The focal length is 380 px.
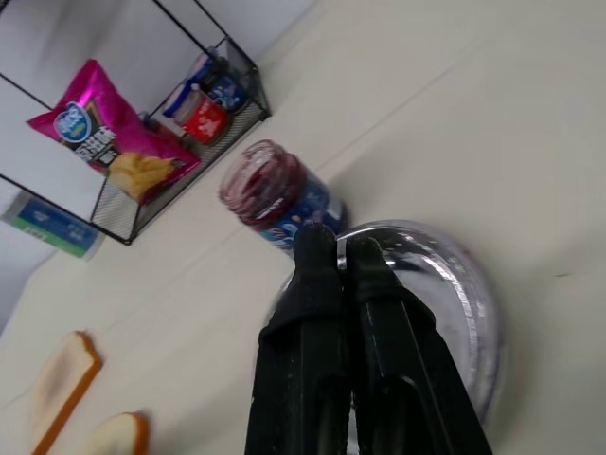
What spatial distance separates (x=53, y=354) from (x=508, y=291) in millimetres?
555

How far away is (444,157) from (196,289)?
259 millimetres

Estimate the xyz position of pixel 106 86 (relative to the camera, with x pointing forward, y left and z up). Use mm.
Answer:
(481, 250, 184)

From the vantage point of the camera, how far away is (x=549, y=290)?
165 mm

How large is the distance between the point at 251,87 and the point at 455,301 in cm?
46.3

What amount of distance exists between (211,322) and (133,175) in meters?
0.307

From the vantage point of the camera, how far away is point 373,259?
85mm

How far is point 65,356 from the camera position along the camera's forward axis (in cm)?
46.7

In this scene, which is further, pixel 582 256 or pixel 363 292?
pixel 582 256

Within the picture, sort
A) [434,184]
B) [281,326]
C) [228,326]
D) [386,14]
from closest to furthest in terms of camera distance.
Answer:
[281,326], [434,184], [228,326], [386,14]

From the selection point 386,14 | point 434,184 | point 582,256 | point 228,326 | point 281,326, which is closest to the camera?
point 281,326

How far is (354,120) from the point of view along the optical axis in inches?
13.64

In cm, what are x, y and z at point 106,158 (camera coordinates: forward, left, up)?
(51.5, 26.7, 9.6)

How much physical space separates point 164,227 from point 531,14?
17.98 inches

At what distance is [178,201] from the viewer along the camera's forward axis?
0.529 meters

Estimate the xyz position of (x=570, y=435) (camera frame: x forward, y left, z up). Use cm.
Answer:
(13.4, -9.8, -7.5)

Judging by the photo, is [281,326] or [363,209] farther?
[363,209]

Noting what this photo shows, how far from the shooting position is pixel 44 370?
0.490m

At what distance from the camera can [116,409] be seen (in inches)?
13.88

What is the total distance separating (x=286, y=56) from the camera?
55.5 centimetres

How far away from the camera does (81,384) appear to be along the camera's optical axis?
0.409 m

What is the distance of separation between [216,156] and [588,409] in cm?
46.1

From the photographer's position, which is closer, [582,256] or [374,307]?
[374,307]
